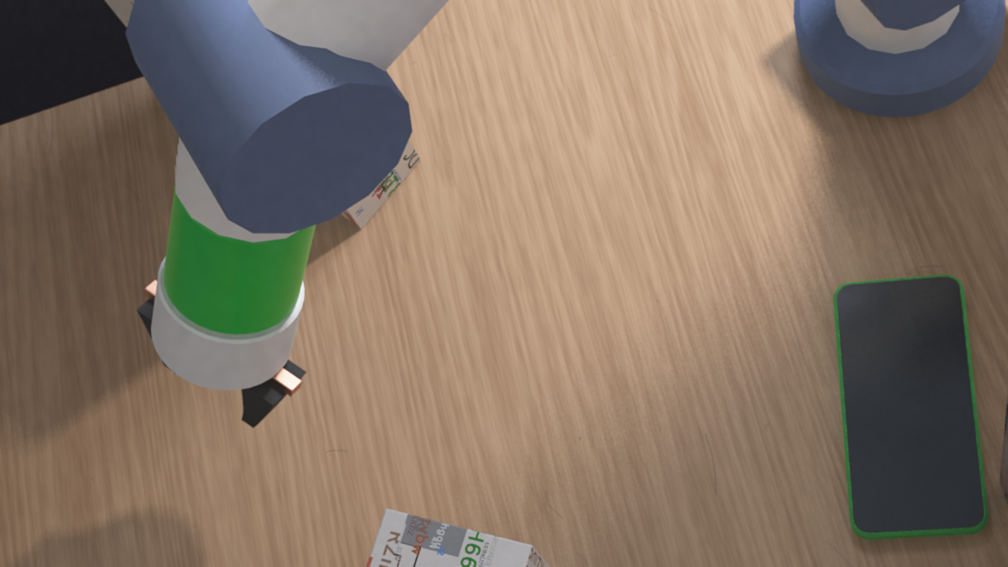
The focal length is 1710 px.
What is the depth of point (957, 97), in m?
1.018
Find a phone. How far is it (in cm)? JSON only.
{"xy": [909, 409], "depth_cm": 94.9}
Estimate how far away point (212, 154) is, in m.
0.734
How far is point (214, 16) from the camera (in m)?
0.742
